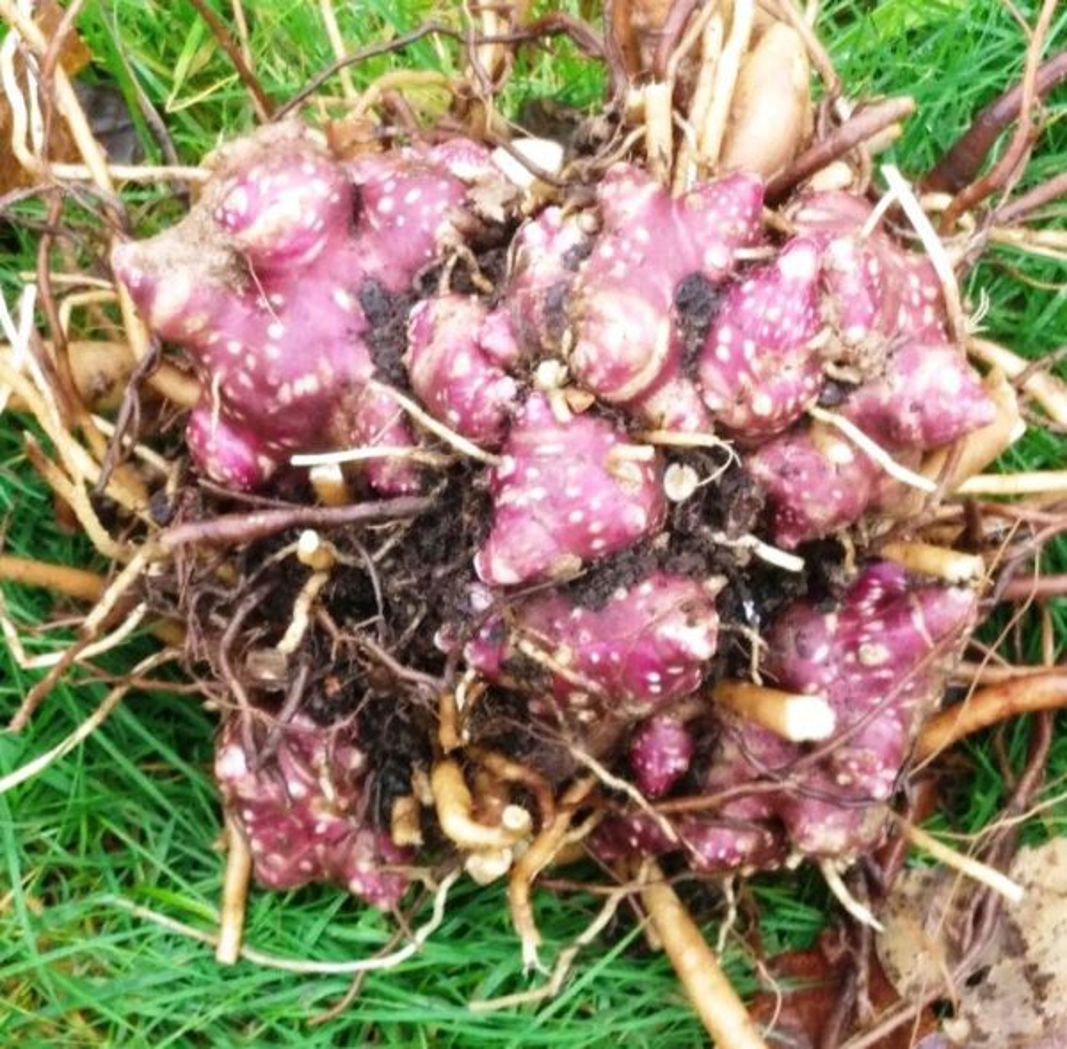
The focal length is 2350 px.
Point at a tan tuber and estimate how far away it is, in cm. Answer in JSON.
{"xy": [770, 105], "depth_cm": 67.8}
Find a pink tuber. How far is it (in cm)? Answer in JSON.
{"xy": [297, 294], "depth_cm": 64.7}
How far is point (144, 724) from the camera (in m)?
0.770
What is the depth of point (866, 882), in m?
0.738
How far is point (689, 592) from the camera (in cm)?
63.8
